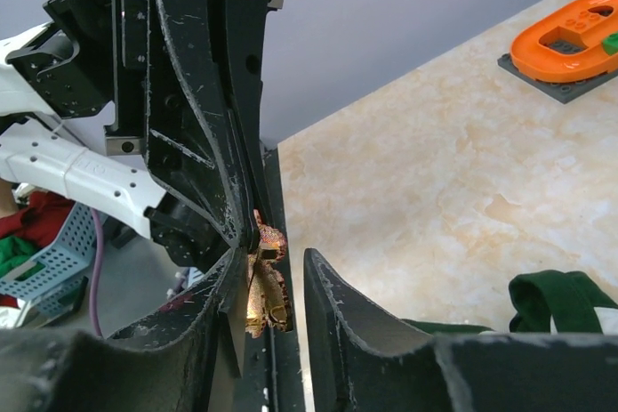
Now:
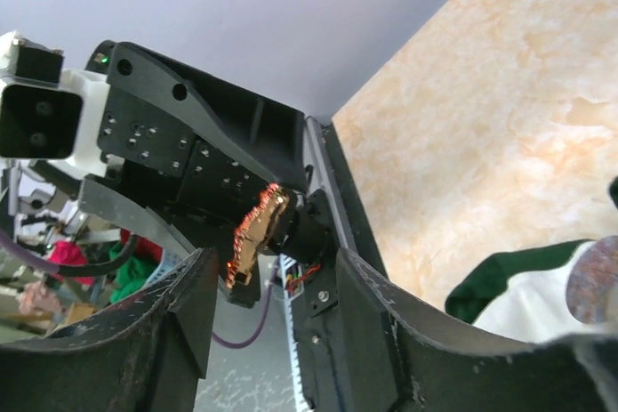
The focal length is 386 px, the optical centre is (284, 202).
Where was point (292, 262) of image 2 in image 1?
[202, 276]
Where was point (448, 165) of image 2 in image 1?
[376, 222]
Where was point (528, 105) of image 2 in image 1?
[457, 188]
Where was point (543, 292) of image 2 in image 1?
hidden
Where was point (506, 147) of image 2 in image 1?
[431, 220]
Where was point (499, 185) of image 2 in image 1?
[417, 253]
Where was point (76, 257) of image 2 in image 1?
out of view
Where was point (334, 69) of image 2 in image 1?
[292, 99]
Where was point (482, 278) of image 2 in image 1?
hidden
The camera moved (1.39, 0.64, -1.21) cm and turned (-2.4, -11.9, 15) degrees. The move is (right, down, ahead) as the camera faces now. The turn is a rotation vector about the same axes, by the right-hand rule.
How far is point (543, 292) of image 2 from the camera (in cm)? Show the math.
Match in image 1: hidden, so can't triangulate
Depth ≈ 23.8 cm
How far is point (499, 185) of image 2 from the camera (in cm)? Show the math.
Match in image 1: (417, 253)
Lens distortion: small
Without the rotation = (417, 253) rotated by (2.4, 11.9, -15) degrees = (521, 190)
Disparity in x = 521 - 499 = 22 px
Pixels from centre = 521 - 284 = 237 px
Depth = (focal length · move right - pixels from centre · move ahead) / disparity = (386 · 1.39 - 237 · (-1.21)) / 22 = (536.54 - (-286.77)) / 22 = 823.31 / 22 = 37.4 cm
